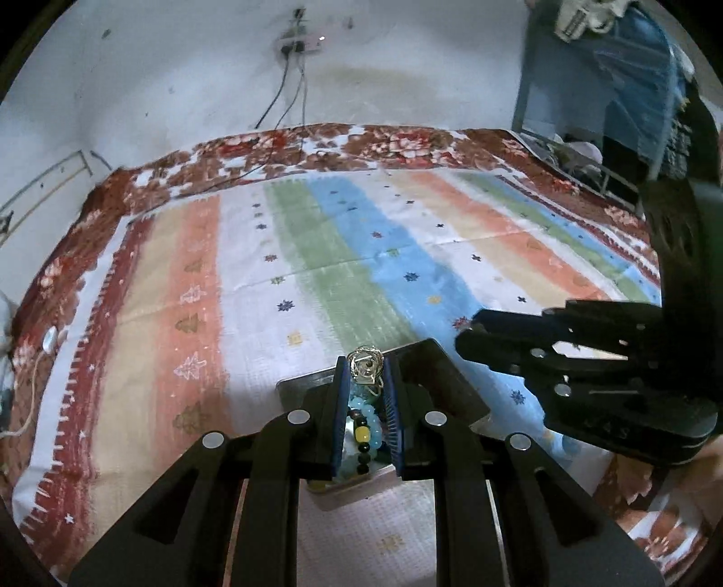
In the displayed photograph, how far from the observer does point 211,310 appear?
1.075 ft

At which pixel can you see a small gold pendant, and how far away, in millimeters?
(367, 365), 118 millimeters

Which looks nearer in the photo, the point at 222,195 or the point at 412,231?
the point at 412,231

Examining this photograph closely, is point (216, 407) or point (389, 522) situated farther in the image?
point (216, 407)

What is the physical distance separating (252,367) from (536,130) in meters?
1.842

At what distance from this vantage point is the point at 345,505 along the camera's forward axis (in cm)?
17.7

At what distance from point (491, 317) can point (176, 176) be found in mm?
966

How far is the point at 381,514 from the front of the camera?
0.568ft

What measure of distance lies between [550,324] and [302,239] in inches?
16.56

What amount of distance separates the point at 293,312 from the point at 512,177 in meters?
1.061

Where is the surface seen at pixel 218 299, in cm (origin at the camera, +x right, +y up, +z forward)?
(-20.3, -0.2, 34.5)

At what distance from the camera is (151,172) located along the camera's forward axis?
680 millimetres

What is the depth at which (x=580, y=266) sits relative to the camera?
1.596 feet

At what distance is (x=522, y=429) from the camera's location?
9.01 inches

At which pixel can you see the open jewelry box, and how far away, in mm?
[452, 384], 213 mm

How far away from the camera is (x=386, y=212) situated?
22.46 inches

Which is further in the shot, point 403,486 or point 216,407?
point 216,407

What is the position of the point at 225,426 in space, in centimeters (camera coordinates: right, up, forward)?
(-13.0, -11.9, 21.4)

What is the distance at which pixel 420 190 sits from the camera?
0.690m
